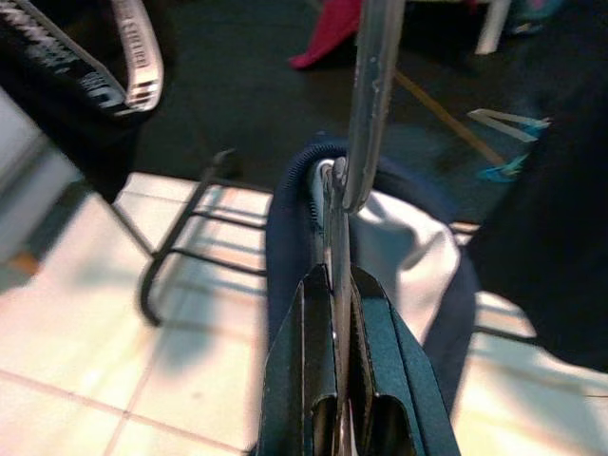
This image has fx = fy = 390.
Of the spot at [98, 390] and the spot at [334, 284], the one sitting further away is the spot at [98, 390].
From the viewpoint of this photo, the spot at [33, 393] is 82.0 cm away.
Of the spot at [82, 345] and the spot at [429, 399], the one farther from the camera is the spot at [82, 345].
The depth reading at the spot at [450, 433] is 6.3 cm.
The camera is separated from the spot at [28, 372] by 84.4 cm.
